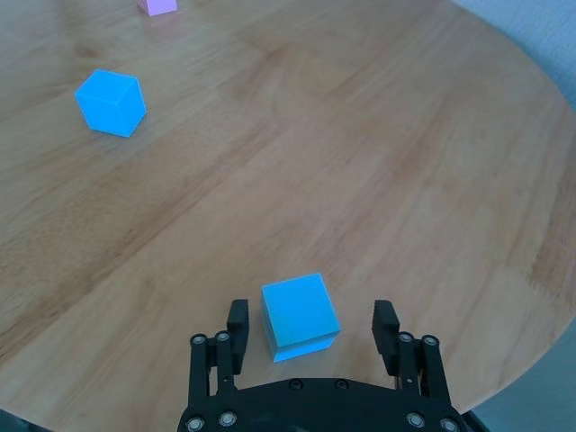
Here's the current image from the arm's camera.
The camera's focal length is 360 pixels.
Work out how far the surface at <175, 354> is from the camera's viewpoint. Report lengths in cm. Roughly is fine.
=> about 18 cm
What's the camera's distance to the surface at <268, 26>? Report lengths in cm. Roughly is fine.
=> about 36 cm
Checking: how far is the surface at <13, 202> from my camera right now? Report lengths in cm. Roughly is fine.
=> about 21 cm
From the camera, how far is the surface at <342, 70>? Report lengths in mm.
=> about 334 mm
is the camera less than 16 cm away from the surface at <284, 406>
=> yes
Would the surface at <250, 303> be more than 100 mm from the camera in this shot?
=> yes
